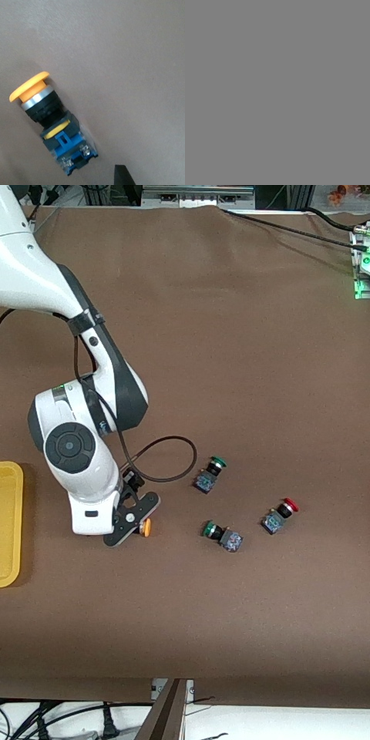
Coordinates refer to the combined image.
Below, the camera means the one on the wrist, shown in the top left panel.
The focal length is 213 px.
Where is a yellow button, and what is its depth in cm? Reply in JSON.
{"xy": [50, 127], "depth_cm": 16.1}
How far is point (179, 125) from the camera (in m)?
0.20
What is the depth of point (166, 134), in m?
0.20
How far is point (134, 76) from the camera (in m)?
0.19
